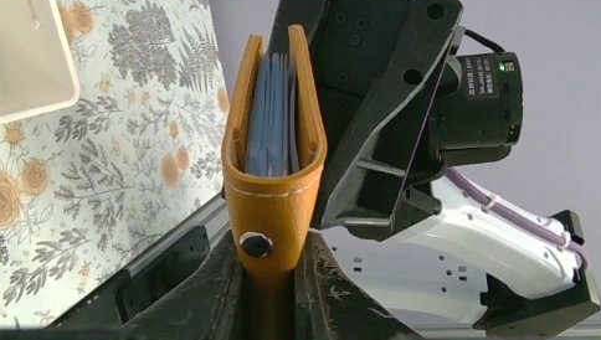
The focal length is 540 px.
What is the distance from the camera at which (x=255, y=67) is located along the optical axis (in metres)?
0.133

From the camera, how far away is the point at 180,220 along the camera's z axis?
64.2 cm

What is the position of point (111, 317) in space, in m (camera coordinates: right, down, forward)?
(-0.176, 0.137, 0.487)

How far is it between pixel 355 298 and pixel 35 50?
36.5 cm

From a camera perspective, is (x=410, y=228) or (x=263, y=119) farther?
(x=410, y=228)

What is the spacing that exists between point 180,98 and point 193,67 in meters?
0.069

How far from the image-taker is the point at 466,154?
33.4cm

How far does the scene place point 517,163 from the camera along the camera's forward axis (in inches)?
30.86

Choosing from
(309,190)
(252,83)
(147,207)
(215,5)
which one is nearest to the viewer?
(309,190)

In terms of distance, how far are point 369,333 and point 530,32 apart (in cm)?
75.7

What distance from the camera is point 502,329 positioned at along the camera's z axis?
0.509 meters

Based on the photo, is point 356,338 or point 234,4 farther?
point 234,4

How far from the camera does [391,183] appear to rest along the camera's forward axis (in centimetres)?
23.1

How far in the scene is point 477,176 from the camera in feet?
2.634

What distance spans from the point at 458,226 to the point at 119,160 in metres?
0.332

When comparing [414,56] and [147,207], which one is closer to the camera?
[414,56]

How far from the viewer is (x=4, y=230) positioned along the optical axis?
0.382 m

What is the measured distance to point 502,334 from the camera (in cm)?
51.3

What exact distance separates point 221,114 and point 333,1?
58.3cm

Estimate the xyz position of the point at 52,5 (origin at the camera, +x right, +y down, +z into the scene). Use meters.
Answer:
(-0.175, -0.116, 0.370)

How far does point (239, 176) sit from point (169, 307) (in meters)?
0.026

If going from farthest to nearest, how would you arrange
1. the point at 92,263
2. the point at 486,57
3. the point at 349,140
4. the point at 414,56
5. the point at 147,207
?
the point at 147,207 > the point at 92,263 > the point at 486,57 > the point at 414,56 > the point at 349,140

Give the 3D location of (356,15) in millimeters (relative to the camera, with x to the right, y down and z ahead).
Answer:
(25, -68, 236)
